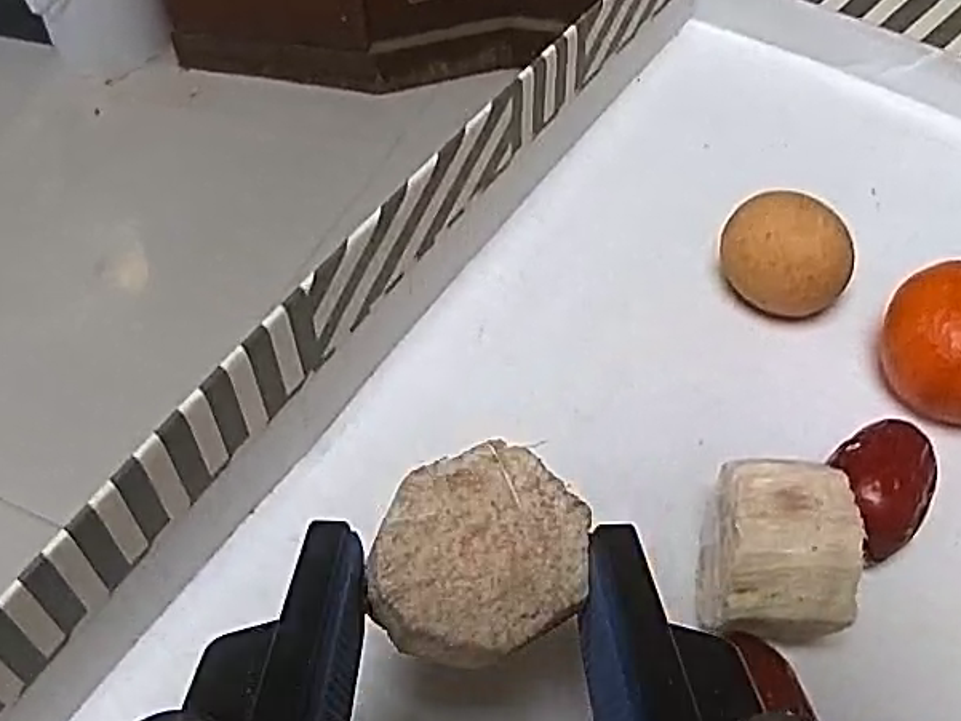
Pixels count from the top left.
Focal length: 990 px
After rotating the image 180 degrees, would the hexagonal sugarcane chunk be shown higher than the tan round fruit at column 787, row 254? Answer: yes
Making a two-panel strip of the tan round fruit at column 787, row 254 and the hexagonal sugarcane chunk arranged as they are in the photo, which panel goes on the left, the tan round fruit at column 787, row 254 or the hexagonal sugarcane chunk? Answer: the hexagonal sugarcane chunk
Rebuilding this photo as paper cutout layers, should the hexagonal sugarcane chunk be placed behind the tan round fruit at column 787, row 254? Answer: no
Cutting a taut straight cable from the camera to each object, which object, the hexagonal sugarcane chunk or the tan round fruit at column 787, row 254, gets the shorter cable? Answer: the hexagonal sugarcane chunk
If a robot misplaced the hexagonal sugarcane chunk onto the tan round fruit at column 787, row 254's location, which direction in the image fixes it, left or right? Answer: left
